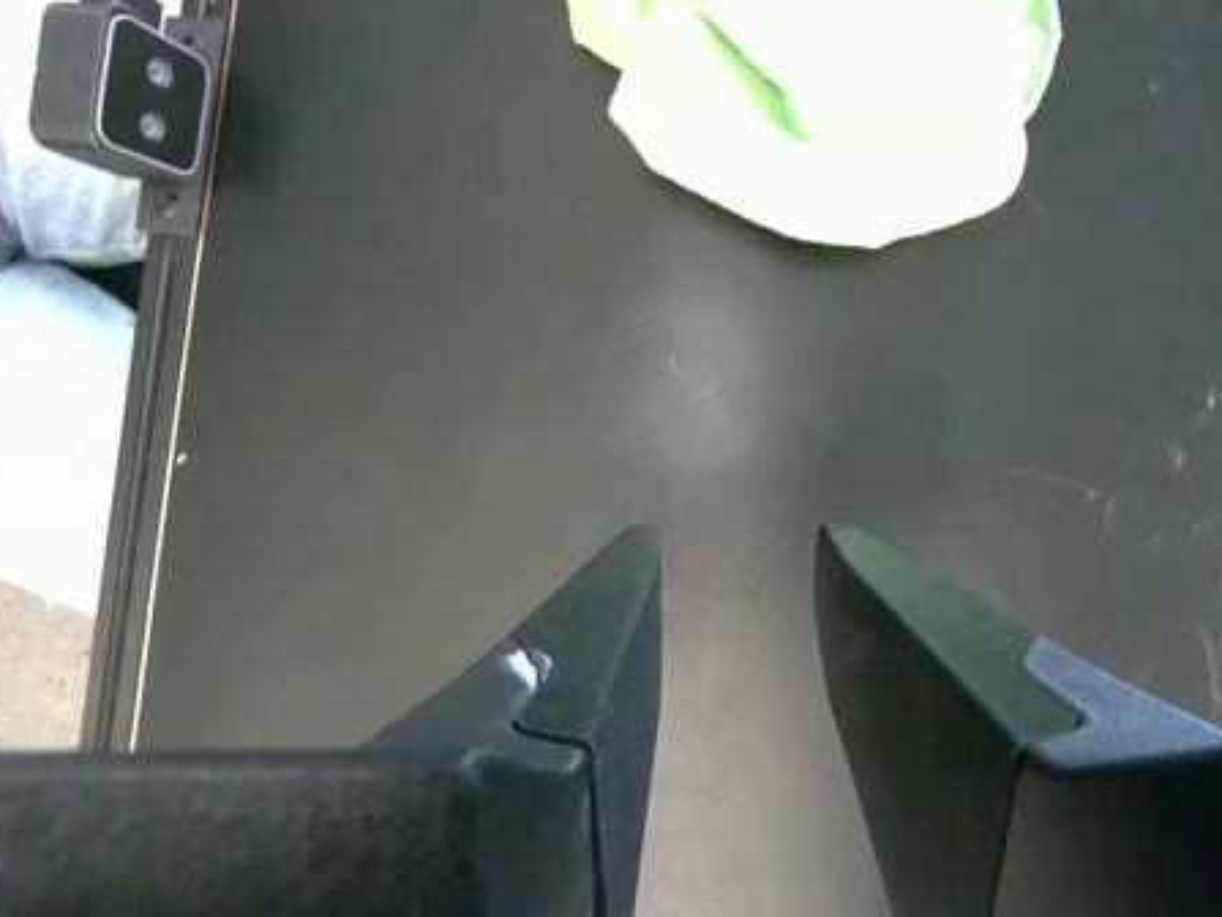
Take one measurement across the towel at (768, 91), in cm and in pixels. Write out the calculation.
True span ≈ 13.1 cm
Opposite edges: (615, 91), (1043, 91)
Span in pixels = 1043 - 615 = 428 px
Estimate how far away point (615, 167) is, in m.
0.300
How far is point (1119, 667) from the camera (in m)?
0.276
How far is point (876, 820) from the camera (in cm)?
8.6
